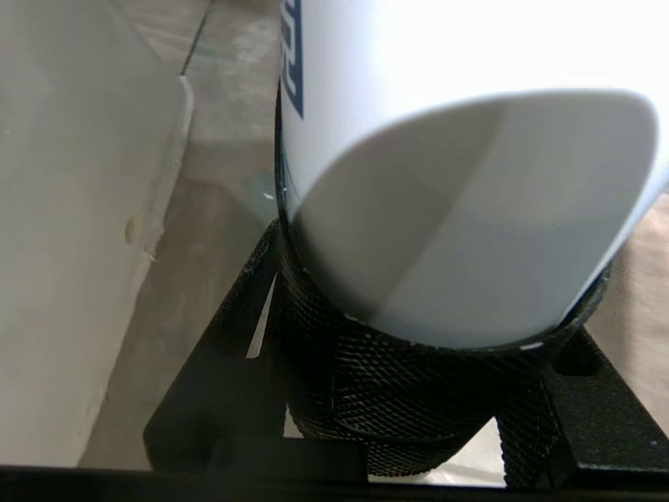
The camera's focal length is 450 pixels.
Find the depth of the surface at (515, 336).
(A) 10.4 cm
(B) 6.6 cm
B
Find the depth of the white cleaner bottle at (456, 103).
(A) 1.7 cm
(B) 4.5 cm
(C) 2.8 cm
B
Find the depth of the surface at (24, 354).
(A) 10.0 cm
(B) 21.3 cm
B
Find the depth of the surface at (460, 366).
(A) 6.7 cm
(B) 3.4 cm
A
Find the depth of the surface at (606, 338).
(A) 55.9 cm
(B) 17.4 cm
(C) 31.2 cm
(D) 100.1 cm
C
